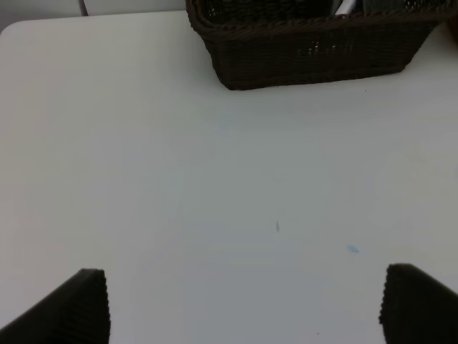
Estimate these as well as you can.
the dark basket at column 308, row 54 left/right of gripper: right
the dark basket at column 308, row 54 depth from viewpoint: 19.4 inches
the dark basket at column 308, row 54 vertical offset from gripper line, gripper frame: 0.3 inches up
